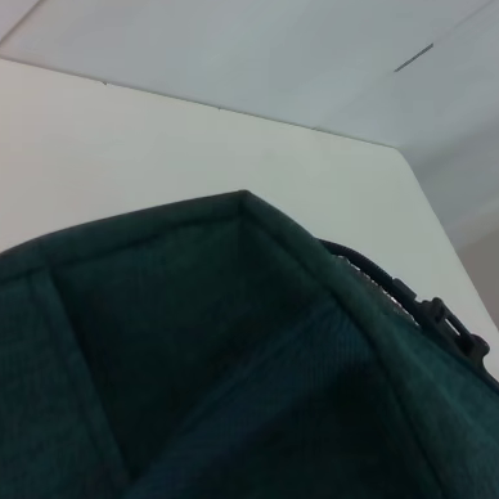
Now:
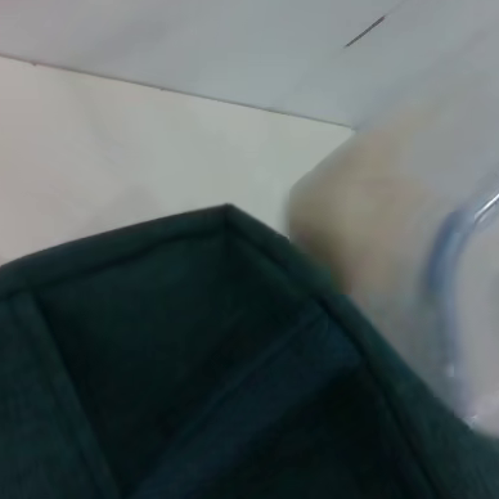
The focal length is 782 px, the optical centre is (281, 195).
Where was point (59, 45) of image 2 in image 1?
[128, 65]
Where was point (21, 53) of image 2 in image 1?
[93, 72]
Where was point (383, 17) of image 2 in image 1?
[433, 43]
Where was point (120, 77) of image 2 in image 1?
[181, 96]
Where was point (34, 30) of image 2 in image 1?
[107, 51]
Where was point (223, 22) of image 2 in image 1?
[280, 46]
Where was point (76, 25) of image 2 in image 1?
[145, 47]
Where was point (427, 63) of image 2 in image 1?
[474, 88]
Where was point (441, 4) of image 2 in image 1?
[490, 32]
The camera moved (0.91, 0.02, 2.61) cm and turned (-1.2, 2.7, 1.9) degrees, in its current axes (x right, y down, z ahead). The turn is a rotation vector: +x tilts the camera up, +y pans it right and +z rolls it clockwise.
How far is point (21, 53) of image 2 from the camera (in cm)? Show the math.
In image 1: (93, 72)
Lens distortion: small
Corrected for the turn = (93, 72) rotated by (1.2, -2.7, -1.9) degrees = (48, 61)
Disparity in x = 48 - 21 = 27 px
Pixels from centre = 48 - 281 = -233 px
Depth = (focal length * move right - pixels from centre * move ahead) / disparity = (782 * 0.91 - (-233) * 2.61) / 27 = (711.62 - (-608.13)) / 27 = 1319.75 / 27 = 48.9 cm
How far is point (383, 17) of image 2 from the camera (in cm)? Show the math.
In image 1: (433, 43)
Lens distortion: small
Corrected for the turn = (433, 43) rotated by (1.2, -2.7, -1.9) degrees = (390, 23)
Disparity in x = 390 - 383 = 7 px, too small to triangulate
Estimated depth ≈ 68.6 cm
